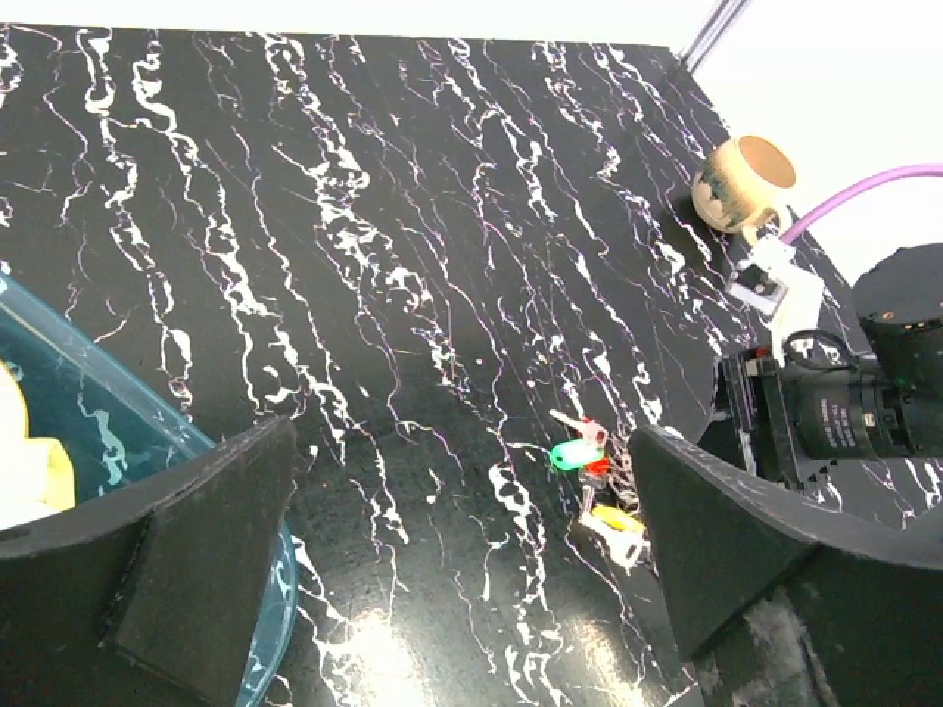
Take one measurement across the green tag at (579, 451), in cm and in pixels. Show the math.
Actual size ≈ 4.2 cm
Edge pixels: (551, 461), (598, 446)
Size in the image = √((598 - 551)² + (461 - 446)²) = 49 px
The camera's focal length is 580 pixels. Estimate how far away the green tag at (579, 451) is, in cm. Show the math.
Depth = focal length · actual size / size in the image = 580 · 4.2 / 49 = 49.7 cm
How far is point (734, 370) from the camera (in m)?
0.360
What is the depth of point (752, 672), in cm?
9.5
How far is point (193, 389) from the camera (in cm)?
39.7
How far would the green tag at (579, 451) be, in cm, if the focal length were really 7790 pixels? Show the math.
Depth = focal length · actual size / size in the image = 7790 · 4.2 / 49 = 667.7 cm
